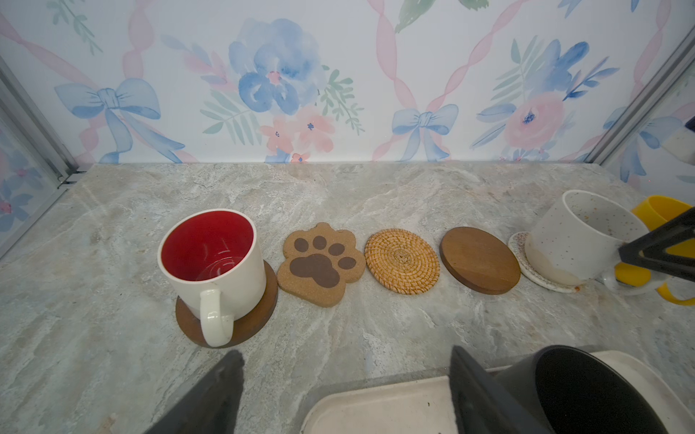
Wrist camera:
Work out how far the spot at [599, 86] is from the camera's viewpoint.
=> Approximately 0.528 meters
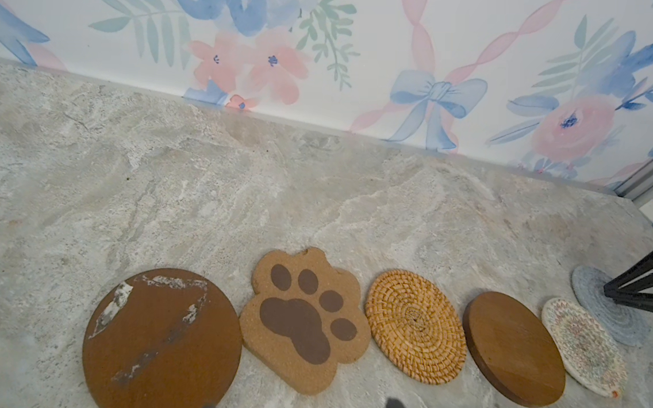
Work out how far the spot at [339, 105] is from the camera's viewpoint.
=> Approximately 0.535 meters
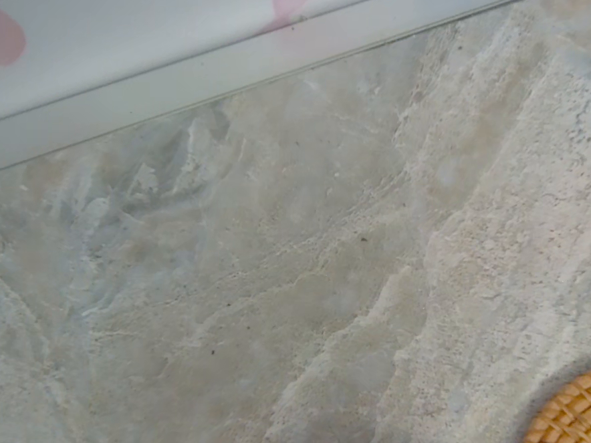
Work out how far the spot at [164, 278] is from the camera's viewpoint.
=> Approximately 0.170 meters
